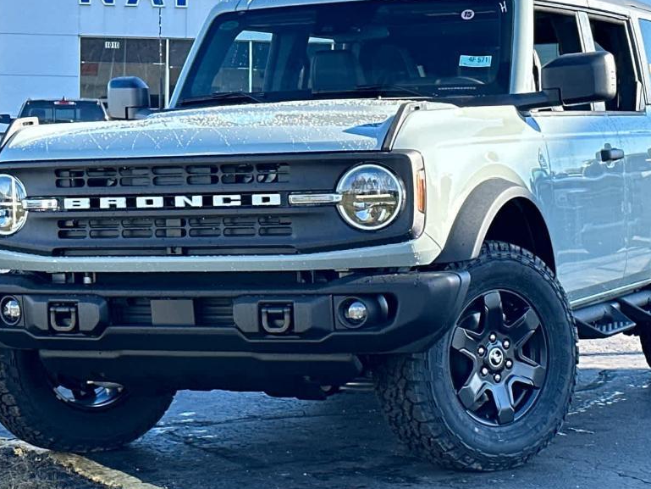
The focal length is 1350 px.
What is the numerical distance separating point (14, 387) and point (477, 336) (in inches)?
73.7

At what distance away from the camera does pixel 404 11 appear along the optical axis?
6323mm

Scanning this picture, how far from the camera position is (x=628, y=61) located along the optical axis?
7.31m

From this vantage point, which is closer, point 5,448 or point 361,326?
point 361,326

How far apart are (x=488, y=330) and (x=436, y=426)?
500 mm

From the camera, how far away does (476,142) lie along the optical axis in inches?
204

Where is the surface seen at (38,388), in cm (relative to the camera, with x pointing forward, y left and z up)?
(558, 118, -59)

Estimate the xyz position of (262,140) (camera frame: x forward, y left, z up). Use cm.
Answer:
(483, 22, 37)

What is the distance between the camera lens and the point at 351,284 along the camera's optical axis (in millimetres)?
4660

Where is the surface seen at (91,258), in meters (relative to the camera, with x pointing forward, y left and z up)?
(5.01, 0.86, -0.05)

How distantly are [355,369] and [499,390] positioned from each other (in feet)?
2.30

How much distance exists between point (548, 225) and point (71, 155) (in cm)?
203

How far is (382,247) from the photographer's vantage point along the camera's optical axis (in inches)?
184

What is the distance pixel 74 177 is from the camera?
199 inches

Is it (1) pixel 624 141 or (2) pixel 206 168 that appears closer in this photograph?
(2) pixel 206 168

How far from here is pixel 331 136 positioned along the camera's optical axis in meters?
4.79

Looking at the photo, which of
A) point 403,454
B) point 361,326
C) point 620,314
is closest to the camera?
point 361,326

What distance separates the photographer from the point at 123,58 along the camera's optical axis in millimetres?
34724

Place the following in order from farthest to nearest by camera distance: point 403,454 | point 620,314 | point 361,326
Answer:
1. point 620,314
2. point 403,454
3. point 361,326

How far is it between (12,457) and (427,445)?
1.82 metres

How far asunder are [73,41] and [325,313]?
31033 mm

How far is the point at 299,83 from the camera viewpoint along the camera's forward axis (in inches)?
250

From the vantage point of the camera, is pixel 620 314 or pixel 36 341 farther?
pixel 620 314
